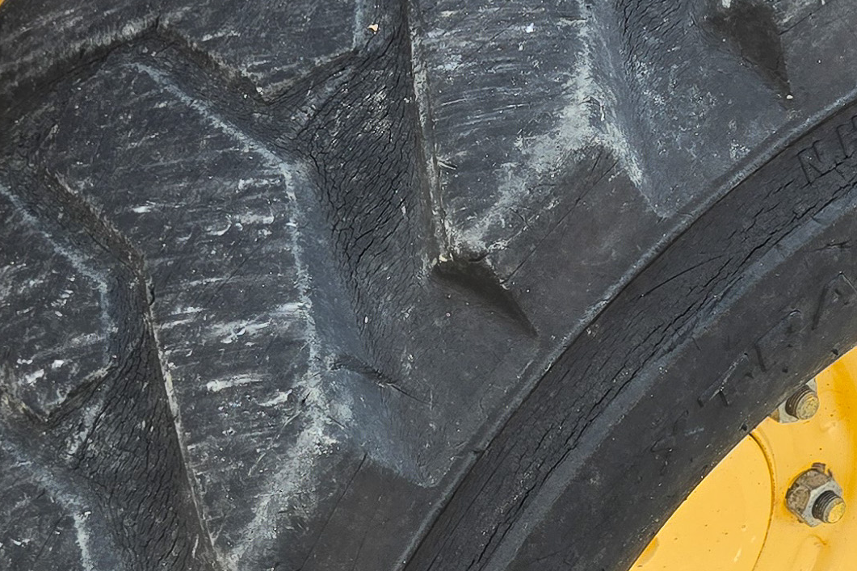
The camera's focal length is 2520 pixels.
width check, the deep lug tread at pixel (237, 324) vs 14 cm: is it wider Nope
